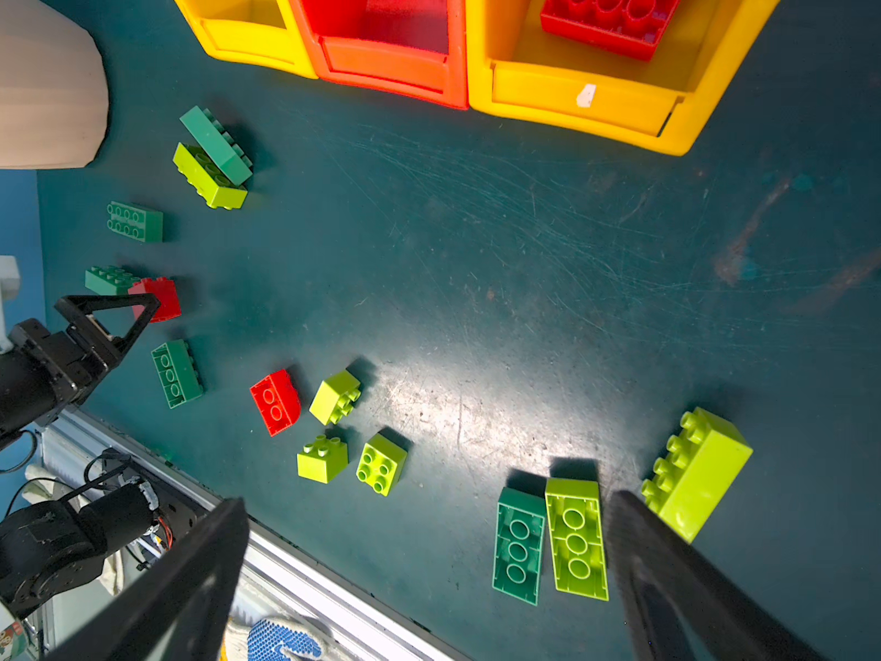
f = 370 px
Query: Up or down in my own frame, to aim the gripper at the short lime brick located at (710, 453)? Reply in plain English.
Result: In the tool frame, the vertical direction toward the short lime brick located at (710, 453) is down.
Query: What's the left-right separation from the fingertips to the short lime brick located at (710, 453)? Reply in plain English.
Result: Centering the tool tip on the short lime brick located at (710, 453) calls for a sideways translation of 6.2 inches right.
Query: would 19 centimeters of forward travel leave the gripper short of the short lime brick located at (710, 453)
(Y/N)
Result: N
